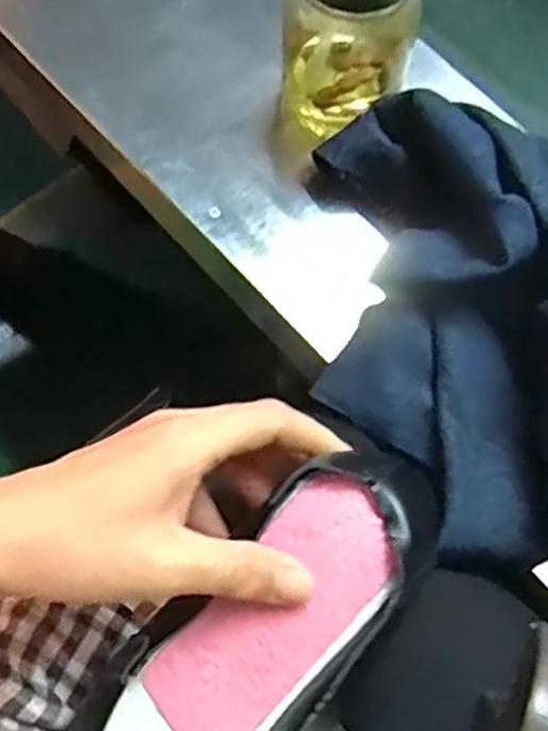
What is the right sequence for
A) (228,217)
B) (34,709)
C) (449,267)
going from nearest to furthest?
1. (34,709)
2. (449,267)
3. (228,217)

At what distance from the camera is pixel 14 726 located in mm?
359

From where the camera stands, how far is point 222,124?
57.1 centimetres

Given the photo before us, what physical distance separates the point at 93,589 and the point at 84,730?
9.3 centimetres

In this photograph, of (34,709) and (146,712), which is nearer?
(146,712)

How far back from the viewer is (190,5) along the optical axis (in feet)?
1.948

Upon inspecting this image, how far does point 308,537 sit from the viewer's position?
30.1 centimetres

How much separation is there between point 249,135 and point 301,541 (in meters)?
0.362

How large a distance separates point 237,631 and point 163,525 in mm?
56

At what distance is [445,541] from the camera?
1.366 ft

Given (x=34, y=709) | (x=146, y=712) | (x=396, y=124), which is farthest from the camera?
(x=396, y=124)

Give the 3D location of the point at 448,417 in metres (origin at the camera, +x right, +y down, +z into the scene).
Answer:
(0.102, 0.030, 0.439)

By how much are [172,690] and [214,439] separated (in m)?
0.106

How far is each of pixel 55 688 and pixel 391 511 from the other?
192mm

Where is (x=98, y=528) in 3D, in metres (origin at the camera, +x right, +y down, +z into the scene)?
(-0.065, 0.061, 0.285)

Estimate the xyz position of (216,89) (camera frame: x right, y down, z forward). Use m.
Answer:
(-0.044, -0.213, 0.576)

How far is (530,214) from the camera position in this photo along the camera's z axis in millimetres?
408

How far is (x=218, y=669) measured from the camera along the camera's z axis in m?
0.308

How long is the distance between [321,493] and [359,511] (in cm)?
1.8

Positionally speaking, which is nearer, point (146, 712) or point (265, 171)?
point (146, 712)

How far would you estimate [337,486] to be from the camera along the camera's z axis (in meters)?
0.301

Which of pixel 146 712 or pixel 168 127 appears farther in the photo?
pixel 168 127

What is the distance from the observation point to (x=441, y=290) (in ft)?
1.435
